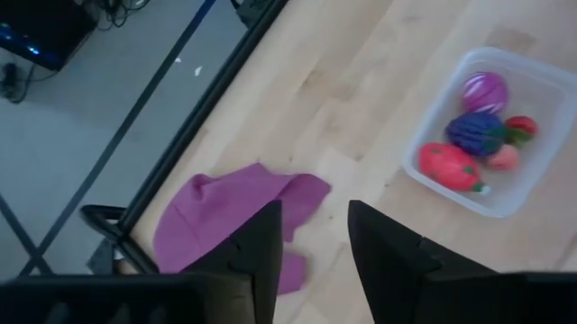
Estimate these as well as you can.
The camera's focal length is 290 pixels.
Q1. To push the magenta fruit at (483,92) off the farther of the photo's left and right edges, which side of it do I poke, right or left?
A1. Right.

Q2. If detections are sorted by top-left-origin y in ascending order, which comes first, the magenta fruit at (483,92) or the red fruit at (448,166)?
A2. The magenta fruit.

